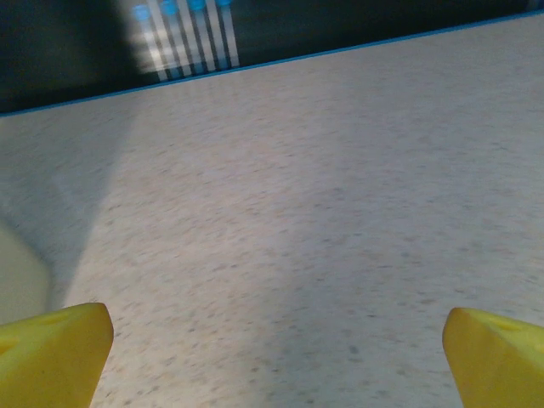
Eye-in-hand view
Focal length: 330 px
> What distance separates the spot at pixel x=200, y=138 from the camera (centimeters)?
About 37.7 centimeters.
> Does the camera see the spot at pixel x=2, y=246 at a greater distance than the spot at pixel x=232, y=201?
No.
> Depth to the spot at pixel x=255, y=245, please. (in centimeters)
About 27.3 centimeters.
> Kindly provide the distance between the spot at pixel x=2, y=246 and the spot at pixel x=326, y=26. (in centimeters)
About 48.7 centimeters.
> Work out whether the spot at pixel x=215, y=222 or the spot at pixel x=326, y=26 is the more distant one.
The spot at pixel x=326, y=26.
> I want to know how far the spot at pixel x=417, y=157 is from the camera. (in centimeters)
About 32.3 centimeters.
